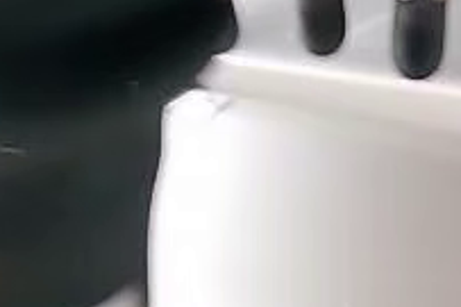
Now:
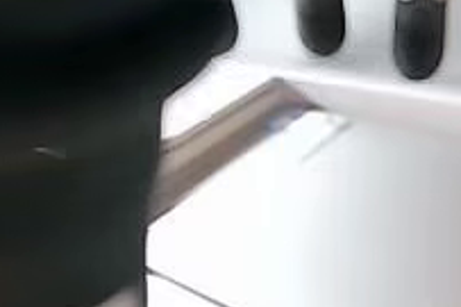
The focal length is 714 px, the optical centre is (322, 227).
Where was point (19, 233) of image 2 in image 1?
on the gripper
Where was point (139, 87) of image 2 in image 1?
on the gripper
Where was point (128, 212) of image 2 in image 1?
on the gripper
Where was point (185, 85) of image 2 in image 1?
on the gripper
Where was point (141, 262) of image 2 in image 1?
on the gripper
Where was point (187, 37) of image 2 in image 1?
on the gripper
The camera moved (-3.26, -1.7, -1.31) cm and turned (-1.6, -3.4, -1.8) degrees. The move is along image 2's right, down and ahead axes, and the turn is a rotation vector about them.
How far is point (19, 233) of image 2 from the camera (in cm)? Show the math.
Same point in image 1: it moves with the camera, so can't triangulate
Estimated depth ≈ 6.3 cm
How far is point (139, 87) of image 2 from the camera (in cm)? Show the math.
Same point in image 1: it moves with the camera, so can't triangulate
Estimated depth ≈ 6.2 cm
